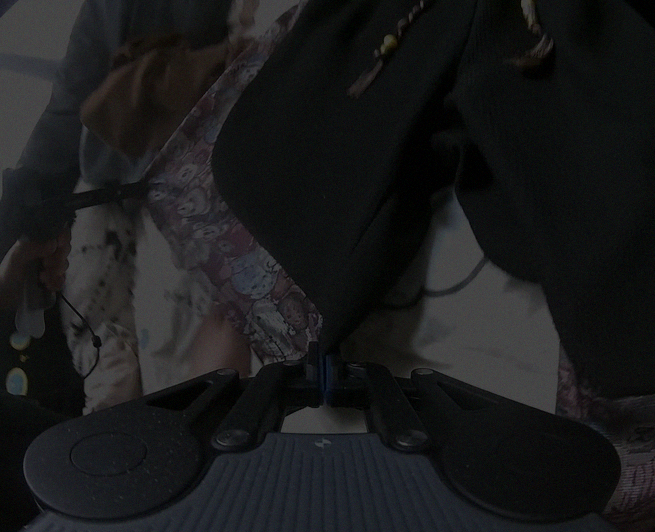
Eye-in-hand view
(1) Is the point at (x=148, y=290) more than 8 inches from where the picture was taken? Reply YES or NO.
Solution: YES.
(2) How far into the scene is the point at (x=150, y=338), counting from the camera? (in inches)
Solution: ~15.6 inches.
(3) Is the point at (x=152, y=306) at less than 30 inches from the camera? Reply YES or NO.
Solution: YES.
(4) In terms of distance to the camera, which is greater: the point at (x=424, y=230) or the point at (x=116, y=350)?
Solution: The point at (x=116, y=350).
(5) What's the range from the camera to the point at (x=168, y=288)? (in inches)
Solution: ~14.7 inches.
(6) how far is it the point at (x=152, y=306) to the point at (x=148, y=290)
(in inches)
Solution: ~1.5 inches.
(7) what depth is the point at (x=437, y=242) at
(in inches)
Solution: ~6.4 inches.
